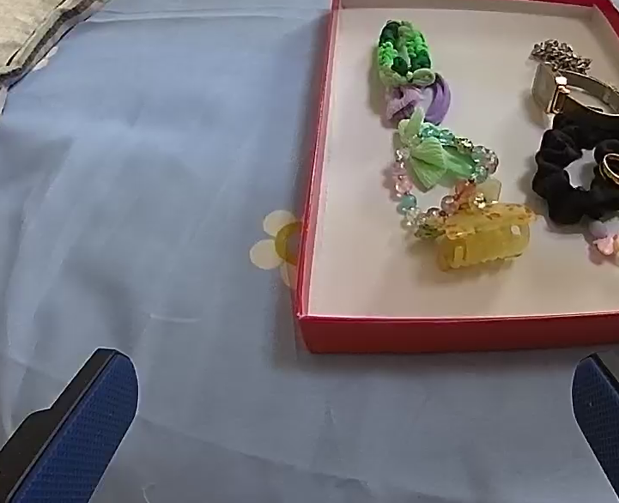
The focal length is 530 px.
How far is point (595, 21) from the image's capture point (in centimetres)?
33.5

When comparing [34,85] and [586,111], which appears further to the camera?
[34,85]

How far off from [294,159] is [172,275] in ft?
0.299

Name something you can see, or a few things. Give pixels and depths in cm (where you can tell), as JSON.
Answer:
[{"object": "watch", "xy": [581, 92]}, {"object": "black scrunchie", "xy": [585, 169], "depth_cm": 25.4}]

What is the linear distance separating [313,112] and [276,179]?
5.5 centimetres

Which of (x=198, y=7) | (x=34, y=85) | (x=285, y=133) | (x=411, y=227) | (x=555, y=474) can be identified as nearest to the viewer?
(x=555, y=474)

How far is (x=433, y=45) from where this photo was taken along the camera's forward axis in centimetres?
33.3

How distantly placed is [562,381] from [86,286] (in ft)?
0.724

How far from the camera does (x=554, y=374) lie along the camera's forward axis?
0.637 ft

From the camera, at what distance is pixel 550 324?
0.185 meters

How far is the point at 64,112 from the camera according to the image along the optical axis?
0.334m

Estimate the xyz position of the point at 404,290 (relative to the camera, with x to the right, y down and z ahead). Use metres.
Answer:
(0.041, 0.017, 0.227)

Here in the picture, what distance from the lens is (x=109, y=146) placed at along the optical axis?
0.305m

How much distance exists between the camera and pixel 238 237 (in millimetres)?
254

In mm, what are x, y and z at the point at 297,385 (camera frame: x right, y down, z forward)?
(-5, 54, 208)

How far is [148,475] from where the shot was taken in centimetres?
19.4

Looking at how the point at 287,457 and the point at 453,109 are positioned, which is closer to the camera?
the point at 287,457

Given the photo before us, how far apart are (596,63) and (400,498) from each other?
30.5 cm
